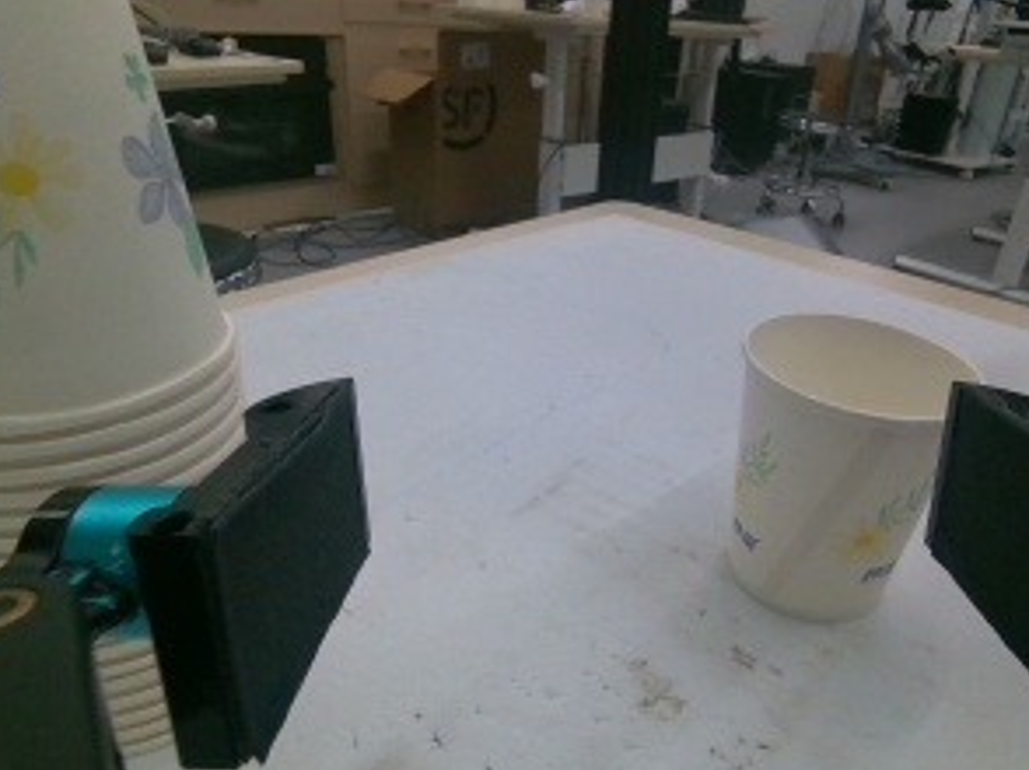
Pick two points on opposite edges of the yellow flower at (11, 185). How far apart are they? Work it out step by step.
Actual span ≈ 1.5 cm
Endpoints: (4, 136), (17, 226)
Apparent span = √((17 - 4)² + (226 - 136)²) = 91 px
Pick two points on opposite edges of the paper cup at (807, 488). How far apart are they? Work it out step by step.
Actual span ≈ 9.8 cm
Endpoints: (761, 599), (877, 325)
Apparent span = √((877 - 761)² + (599 - 325)²) = 298 px
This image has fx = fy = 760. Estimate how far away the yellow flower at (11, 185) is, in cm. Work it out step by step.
Distance = focal length × actual span / apparent span = 760 × 1.5 / 91 = 12.5 cm
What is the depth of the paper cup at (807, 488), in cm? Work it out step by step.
Distance = focal length × actual span / apparent span = 760 × 9.8 / 298 = 25.0 cm
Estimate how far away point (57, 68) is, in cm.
12.7
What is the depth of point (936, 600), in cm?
25.6
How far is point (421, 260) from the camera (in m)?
0.520
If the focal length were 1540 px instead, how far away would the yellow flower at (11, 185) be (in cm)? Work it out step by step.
Distance = focal length × actual span / apparent span = 1540 × 1.5 / 91 = 25.4 cm
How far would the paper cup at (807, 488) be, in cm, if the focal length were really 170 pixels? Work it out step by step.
Distance = focal length × actual span / apparent span = 170 × 9.8 / 298 = 5.6 cm
